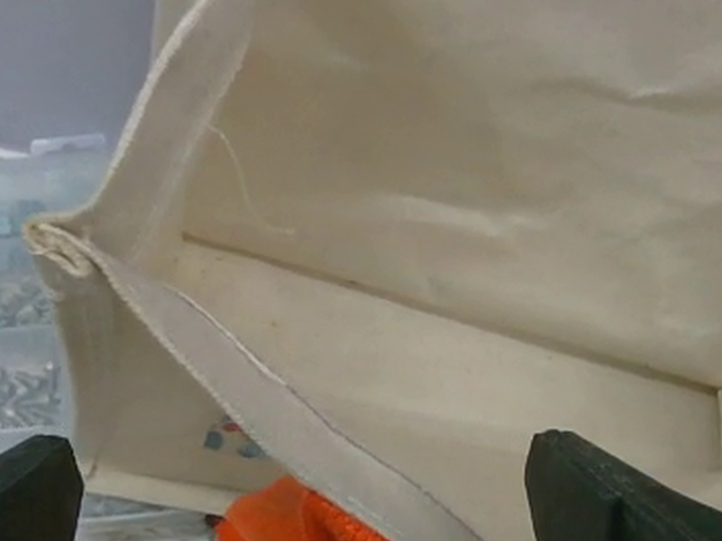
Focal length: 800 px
**Question:** In this picture, how far from the camera is pixel (x=7, y=397)?
**Answer:** 37.6 cm

**Question:** what's the real distance pixel (x=696, y=155) to pixel (x=517, y=515)
**Answer:** 18.2 cm

**Question:** Pixel (x=517, y=515) vs pixel (x=696, y=155): how much deeper into the scene is the first?
**Answer:** 7.0 cm

**Question:** What distance is pixel (x=385, y=424) from the camera at?
**Answer:** 40.9 cm

**Question:** From pixel (x=568, y=344), how far is pixel (x=385, y=424)?
**Answer:** 10.7 cm

**Question:** Along the viewing direction, how far away is pixel (x=383, y=175)?
**Answer:** 34.9 cm

**Question:** What's the spatial distance between pixel (x=383, y=175) and pixel (x=7, y=397)?
**Answer:** 20.9 cm

